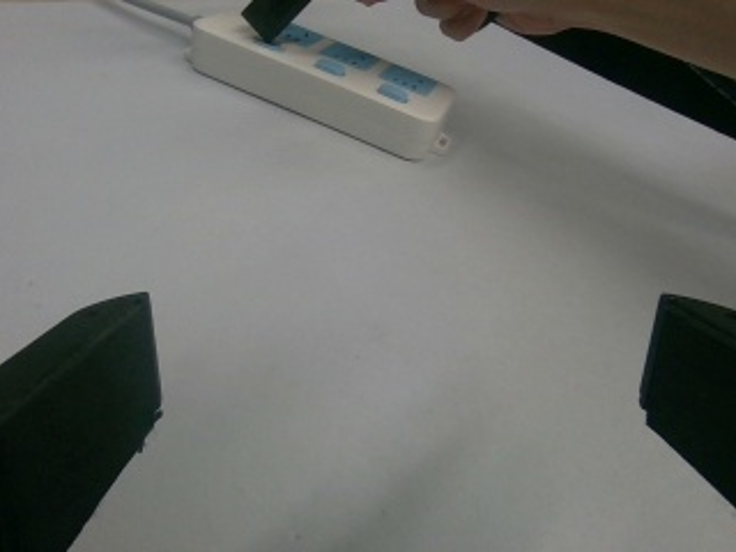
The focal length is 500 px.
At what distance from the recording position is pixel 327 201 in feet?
0.839

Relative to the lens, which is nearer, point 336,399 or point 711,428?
point 711,428

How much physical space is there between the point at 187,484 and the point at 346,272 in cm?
11.0

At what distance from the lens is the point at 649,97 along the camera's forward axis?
0.569m

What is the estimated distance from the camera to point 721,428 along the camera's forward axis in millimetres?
79

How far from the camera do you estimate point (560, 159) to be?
14.38 inches

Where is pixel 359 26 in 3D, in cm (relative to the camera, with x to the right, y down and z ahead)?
(-0.8, -23.1, 46.0)

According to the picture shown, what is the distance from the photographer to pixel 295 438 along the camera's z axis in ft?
0.526

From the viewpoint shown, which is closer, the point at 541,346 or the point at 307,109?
the point at 541,346

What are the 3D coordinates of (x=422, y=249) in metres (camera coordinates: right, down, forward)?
(0.026, -0.013, 0.248)

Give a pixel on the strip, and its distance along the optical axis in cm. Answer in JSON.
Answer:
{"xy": [323, 79], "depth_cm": 29.5}

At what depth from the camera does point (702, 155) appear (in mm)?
451

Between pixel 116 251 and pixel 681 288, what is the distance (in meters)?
0.292

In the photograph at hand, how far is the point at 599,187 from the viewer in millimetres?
352

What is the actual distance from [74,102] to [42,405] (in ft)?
0.852

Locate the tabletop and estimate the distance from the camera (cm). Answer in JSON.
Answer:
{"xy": [327, 320], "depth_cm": 19.9}

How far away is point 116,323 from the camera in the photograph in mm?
74

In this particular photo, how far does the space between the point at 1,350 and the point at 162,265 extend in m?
0.061

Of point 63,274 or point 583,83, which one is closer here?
point 63,274
